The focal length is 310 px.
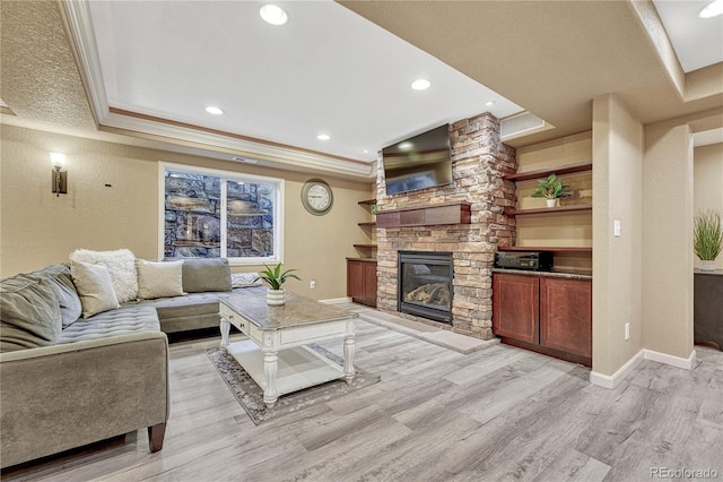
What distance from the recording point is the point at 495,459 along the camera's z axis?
5.20ft

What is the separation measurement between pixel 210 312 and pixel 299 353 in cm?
125

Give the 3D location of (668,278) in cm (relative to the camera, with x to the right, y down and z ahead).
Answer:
(277, 34, 281)

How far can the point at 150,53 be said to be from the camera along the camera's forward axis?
2398 millimetres

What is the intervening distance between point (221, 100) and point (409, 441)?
11.2 ft

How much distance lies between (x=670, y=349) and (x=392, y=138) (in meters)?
3.72

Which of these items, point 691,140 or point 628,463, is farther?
point 691,140

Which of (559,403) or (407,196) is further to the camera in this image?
(407,196)

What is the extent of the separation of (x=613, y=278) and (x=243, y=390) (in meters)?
2.94

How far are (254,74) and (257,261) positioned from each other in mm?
2881

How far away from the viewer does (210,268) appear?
403 cm

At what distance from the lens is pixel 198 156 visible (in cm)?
432

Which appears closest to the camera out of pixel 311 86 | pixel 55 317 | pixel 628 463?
pixel 628 463

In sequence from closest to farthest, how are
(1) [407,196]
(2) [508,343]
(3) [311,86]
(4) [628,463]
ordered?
1. (4) [628,463]
2. (3) [311,86]
3. (2) [508,343]
4. (1) [407,196]

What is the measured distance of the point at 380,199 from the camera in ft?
16.2

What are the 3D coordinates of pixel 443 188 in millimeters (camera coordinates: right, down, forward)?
(1043, -669, 3953)

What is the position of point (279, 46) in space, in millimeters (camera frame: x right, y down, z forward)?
(-607, -1436, 2301)

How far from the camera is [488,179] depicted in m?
3.45

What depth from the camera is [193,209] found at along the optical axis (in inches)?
174

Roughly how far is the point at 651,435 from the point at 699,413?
0.56 meters

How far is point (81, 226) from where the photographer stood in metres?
3.58

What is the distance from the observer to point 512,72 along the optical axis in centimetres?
207

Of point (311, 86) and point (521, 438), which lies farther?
point (311, 86)
